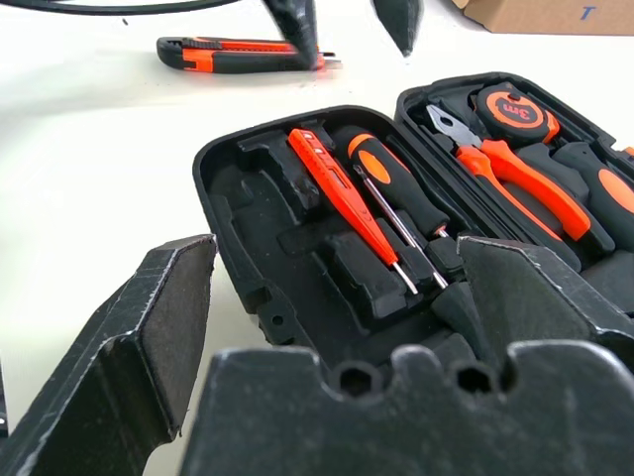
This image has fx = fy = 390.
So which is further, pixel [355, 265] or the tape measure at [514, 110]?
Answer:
The tape measure at [514, 110] is farther.
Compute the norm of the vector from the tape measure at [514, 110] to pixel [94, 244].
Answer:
roughly 30.0 centimetres
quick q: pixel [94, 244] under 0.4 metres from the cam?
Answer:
Yes.
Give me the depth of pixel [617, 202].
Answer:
It's about 24.5 centimetres away.
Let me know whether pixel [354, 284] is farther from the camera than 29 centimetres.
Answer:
No.
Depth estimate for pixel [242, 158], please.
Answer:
Looks like 24.3 centimetres.
